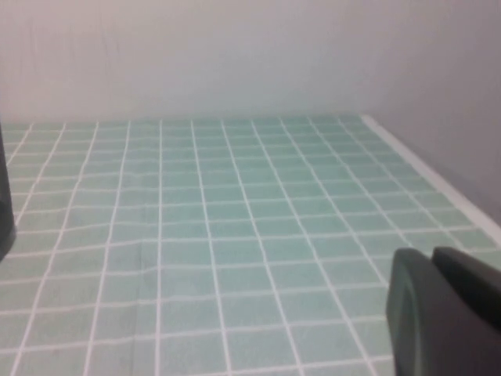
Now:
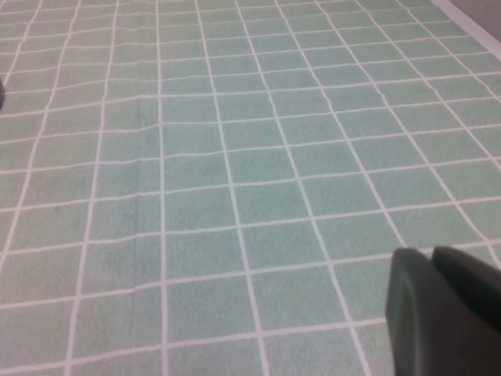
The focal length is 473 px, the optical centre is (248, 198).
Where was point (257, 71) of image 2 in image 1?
[248, 218]
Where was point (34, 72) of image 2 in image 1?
[45, 213]
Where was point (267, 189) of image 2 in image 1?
[256, 335]
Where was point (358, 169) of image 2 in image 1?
[340, 318]
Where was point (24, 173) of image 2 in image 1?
[29, 314]
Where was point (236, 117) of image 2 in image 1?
[229, 262]
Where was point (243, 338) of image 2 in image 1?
out of view
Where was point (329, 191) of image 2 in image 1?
[314, 339]
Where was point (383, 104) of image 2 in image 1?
[361, 254]
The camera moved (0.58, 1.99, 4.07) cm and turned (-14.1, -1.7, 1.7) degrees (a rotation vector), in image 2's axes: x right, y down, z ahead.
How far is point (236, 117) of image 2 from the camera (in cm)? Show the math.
Same point in image 1: (229, 262)
Lens distortion: small
With the camera's turn undone = (229, 262) rotated by (14.1, 1.7, -1.7) degrees = (243, 145)
Shift in y = 145 - 117 = 28 px
Pixels from centre = 145 - 198 = -53 px
Depth = (focal length × move down - pixels from centre × move ahead) / shift = (473 × 1.99 - (-53) × 4.07) / 28 = (941.27 - (-215.71)) / 28 = 1156.98 / 28 = 41.3 cm
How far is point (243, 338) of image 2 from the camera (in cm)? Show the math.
Same point in image 1: out of view, so can't triangulate
Estimated depth ≈ 25.8 cm
